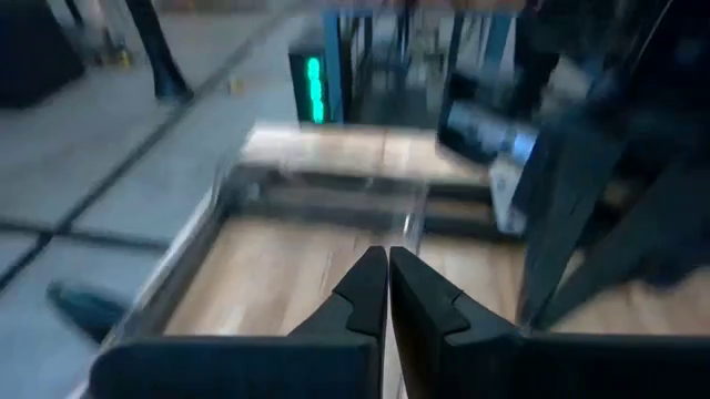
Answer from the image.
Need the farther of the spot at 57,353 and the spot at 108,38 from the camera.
spot at 108,38
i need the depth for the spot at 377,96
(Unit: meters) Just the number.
2.19
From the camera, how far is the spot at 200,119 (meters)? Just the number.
2.29
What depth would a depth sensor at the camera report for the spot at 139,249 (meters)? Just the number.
1.52
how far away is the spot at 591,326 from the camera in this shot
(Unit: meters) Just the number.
0.28
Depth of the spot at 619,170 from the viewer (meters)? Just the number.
0.13
